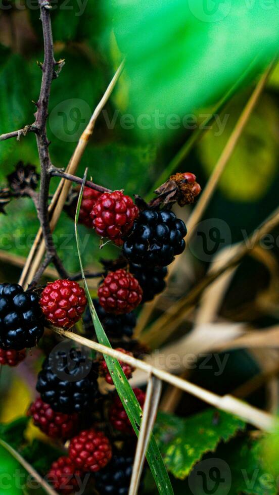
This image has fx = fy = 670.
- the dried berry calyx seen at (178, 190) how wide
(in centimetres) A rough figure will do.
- roughly 1 centimetre
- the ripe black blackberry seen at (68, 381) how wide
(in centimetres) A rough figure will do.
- roughly 2 centimetres
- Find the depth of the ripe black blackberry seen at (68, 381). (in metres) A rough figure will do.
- roughly 0.20 metres
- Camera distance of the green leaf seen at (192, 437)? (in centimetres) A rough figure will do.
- roughly 26 centimetres
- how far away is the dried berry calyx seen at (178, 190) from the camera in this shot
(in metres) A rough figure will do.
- roughly 0.20 metres
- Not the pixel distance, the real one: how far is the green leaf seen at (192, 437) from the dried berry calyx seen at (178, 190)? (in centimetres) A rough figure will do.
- roughly 11 centimetres
